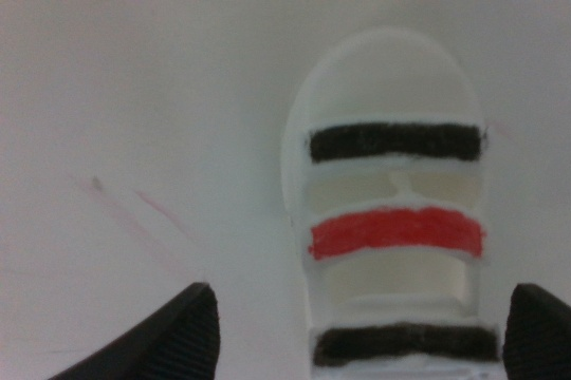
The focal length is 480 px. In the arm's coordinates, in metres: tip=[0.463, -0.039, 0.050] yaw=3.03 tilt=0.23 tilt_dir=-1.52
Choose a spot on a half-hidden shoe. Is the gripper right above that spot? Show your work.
Half-hidden shoe: at (386, 201)
Going straight down, the gripper lands at: (364, 308)
Offset right in the picture ≈ 0.005 m
Offset up in the picture ≈ 0.028 m
Picture right, in the arm's axes = (cos(yaw), sin(yaw)) = (cos(3.03), sin(3.03)) = (-0.994, 0.111)
Picture up, in the arm's axes = (-sin(yaw), cos(yaw)) = (-0.111, -0.994)
Move = offset right × picture right + offset up × picture up = 0.005 × (-0.994, 0.111) + 0.028 × (-0.111, -0.994) = (-0.008, -0.027) m
Target = tip + move = (0.463, -0.039) + (-0.008, -0.027) = (0.455, -0.066) m
Length of the move = √((-0.008)² + (-0.027)²) = 0.028 m
Lined up (within 0.02 m)? 0.028 ≥ 0.02, so no
